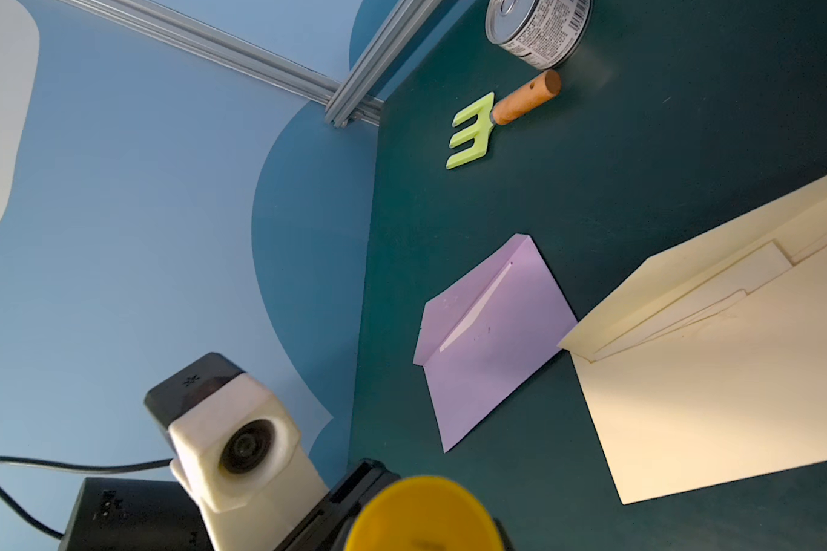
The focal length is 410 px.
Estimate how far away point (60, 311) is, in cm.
54.9
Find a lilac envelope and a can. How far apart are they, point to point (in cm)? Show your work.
Lilac envelope: at (496, 324), depth: about 42.3 cm
Can: at (540, 6), depth: about 34.8 cm
Gap in the image plane: about 25.5 cm
Depth gap = 42.3 - 34.8 = 7.5 cm
Distance = sqrt(gap in the image plane^2 + depth gap^2) = sqrt(25.5^2 + 7.5^2) = 26.6 cm
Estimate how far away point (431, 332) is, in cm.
52.1
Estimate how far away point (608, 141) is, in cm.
33.7
